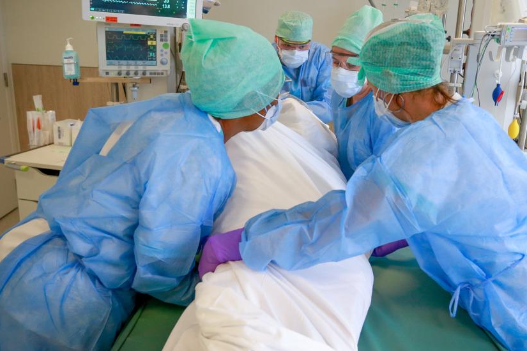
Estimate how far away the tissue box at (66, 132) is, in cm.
235.5
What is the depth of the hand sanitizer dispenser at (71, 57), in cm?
222.3
